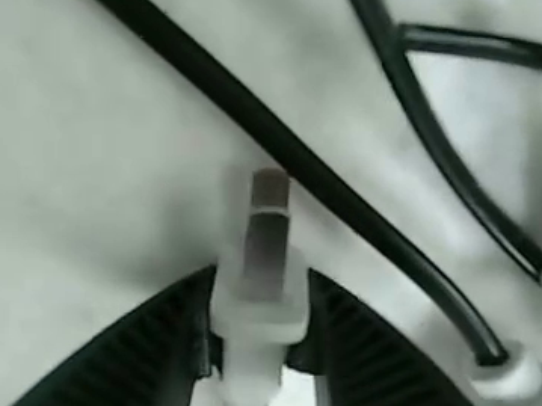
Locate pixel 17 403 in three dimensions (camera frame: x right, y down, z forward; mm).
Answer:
(-35, 28, 96)

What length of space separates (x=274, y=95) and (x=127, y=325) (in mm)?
49

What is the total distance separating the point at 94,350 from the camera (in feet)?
0.351

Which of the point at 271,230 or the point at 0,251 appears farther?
the point at 0,251

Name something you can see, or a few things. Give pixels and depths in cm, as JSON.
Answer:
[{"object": "white plug", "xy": [261, 254], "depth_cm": 11.2}]

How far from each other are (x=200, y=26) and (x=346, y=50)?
2.7 cm

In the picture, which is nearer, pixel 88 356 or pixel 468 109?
pixel 88 356

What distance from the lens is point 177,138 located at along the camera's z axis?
12.9cm

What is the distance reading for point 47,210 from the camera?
0.132 m

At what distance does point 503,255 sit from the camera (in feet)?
0.471

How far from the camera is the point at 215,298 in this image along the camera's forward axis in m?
0.116

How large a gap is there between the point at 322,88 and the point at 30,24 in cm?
5.3

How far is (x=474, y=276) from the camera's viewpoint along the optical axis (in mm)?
145

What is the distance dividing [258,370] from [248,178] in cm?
3.6

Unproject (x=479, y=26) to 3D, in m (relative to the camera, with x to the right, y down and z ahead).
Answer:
(0.037, -0.032, 0.124)

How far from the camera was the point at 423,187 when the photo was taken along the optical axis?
137 millimetres

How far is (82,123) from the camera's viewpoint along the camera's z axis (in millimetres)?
127
